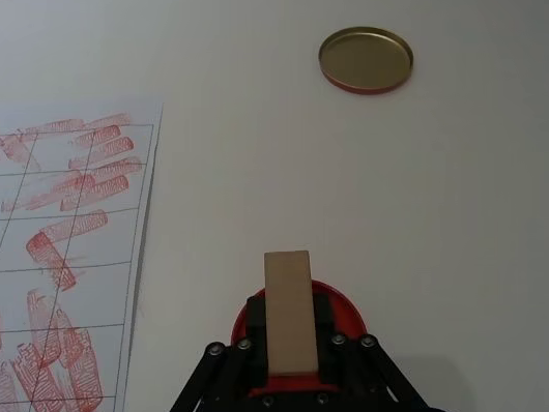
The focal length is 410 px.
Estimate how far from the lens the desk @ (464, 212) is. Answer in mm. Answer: 227
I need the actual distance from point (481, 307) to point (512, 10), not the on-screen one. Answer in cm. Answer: 24.2
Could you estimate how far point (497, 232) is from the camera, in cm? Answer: 22.0
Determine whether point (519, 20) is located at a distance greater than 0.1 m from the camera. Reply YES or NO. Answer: YES
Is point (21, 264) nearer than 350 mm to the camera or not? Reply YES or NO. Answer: YES
